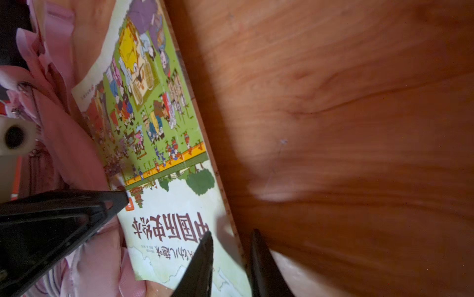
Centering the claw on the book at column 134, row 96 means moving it 0.078 m left and 0.058 m up.
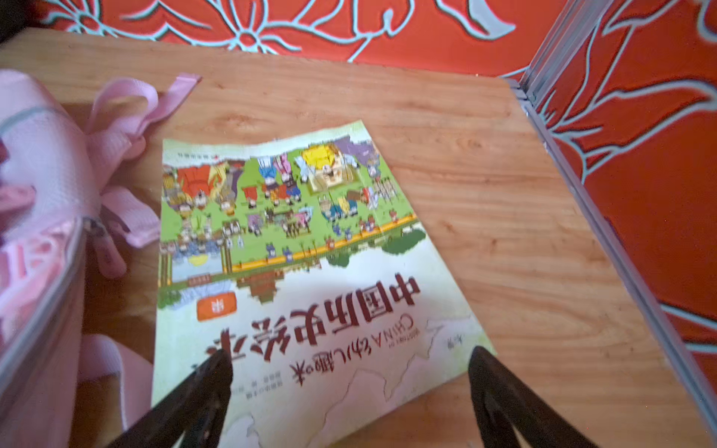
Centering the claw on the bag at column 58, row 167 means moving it 0.185 m left and 0.041 m up.
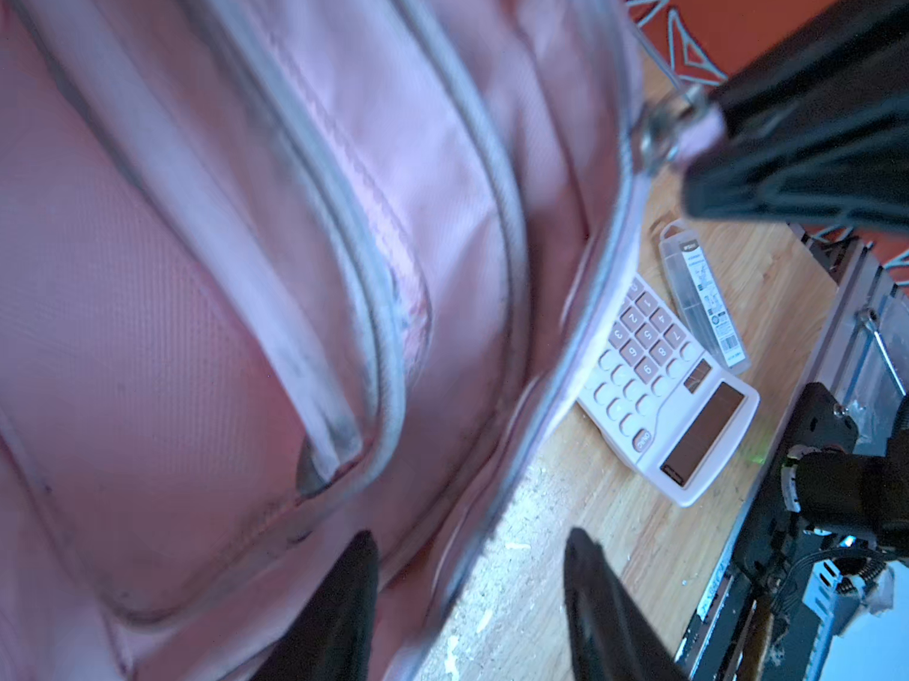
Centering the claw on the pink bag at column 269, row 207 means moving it 0.037 m left and 0.071 m up.
